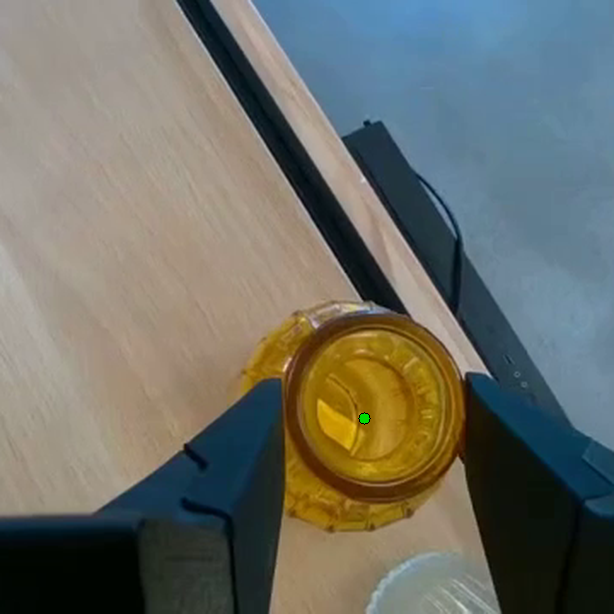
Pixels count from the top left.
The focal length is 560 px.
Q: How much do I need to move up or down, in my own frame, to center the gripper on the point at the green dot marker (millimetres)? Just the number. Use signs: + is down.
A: +2
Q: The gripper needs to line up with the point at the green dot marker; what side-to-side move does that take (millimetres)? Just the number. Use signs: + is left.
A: +2
